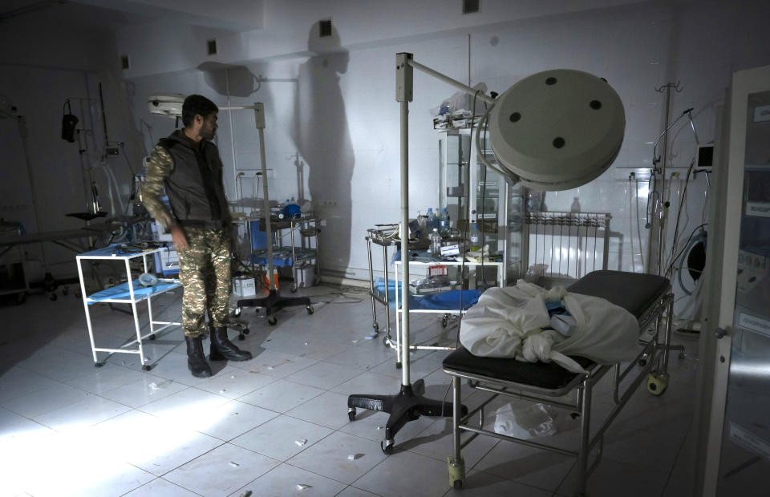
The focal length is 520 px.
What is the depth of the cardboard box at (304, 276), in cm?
608.2
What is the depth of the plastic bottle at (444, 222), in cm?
454.7
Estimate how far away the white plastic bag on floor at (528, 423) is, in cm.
281.8
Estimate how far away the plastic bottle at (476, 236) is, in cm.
413.7
